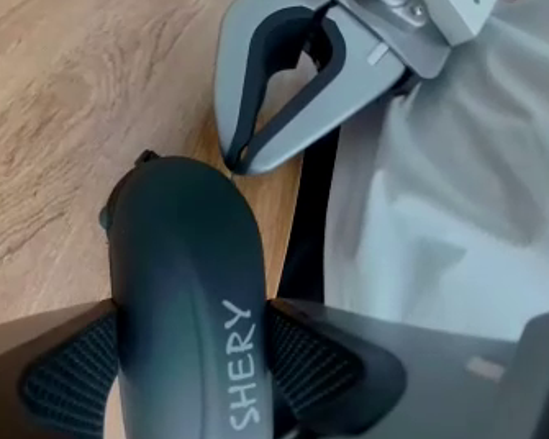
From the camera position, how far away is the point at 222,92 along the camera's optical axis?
11.4cm

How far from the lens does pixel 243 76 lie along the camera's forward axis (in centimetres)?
11.1

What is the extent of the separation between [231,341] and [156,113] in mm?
148

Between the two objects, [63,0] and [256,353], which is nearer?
[256,353]

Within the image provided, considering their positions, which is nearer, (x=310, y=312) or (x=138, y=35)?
(x=310, y=312)

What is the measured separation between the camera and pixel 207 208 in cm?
9.0

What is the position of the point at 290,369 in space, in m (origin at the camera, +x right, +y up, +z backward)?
(0.008, -0.050, -0.082)

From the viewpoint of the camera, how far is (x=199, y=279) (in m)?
0.077

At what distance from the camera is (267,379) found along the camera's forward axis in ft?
0.284

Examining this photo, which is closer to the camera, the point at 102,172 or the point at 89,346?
the point at 89,346

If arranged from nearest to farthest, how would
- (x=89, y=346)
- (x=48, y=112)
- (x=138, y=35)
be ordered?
(x=89, y=346)
(x=48, y=112)
(x=138, y=35)

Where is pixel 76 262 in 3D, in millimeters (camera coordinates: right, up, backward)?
(-100, -27, -103)

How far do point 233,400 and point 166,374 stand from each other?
0.075 feet

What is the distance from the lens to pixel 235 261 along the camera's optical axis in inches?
3.45

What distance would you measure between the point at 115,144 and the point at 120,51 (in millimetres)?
87

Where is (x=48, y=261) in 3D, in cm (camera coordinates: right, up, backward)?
(-11.2, -2.7, -9.3)

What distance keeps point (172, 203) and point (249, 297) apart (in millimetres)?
43

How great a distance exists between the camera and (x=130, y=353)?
0.073 m

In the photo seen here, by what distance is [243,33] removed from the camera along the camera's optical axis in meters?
0.105

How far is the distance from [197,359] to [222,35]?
0.144 m

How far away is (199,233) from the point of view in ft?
0.272

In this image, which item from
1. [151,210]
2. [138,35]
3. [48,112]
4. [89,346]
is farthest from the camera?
[138,35]

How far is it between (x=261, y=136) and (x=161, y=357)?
10.5 centimetres
